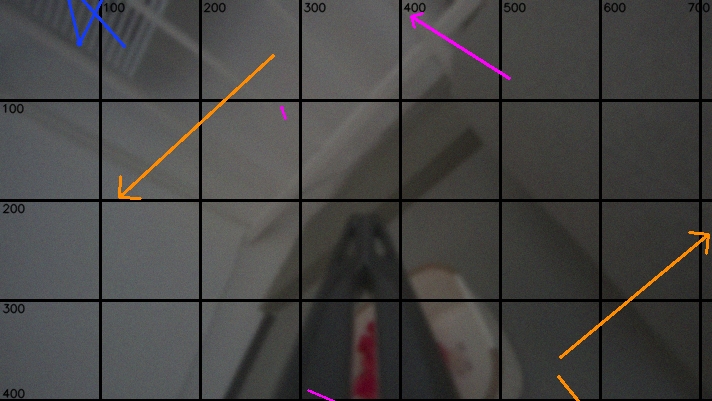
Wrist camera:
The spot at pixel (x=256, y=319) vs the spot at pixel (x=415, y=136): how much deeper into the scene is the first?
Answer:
About 17.7 centimeters.
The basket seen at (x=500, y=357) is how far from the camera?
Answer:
Roughly 30.5 centimeters.
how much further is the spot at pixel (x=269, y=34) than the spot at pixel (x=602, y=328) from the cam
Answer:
46.5 centimeters, approximately.
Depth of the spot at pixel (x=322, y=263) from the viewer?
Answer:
The depth is 88.3 centimeters.
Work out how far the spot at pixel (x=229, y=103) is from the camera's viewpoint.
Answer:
Roughly 91.8 centimeters from the viewpoint.
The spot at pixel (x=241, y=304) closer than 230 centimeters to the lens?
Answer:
Yes
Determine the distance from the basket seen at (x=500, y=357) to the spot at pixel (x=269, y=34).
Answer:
Somewhere around 95.1 centimeters.
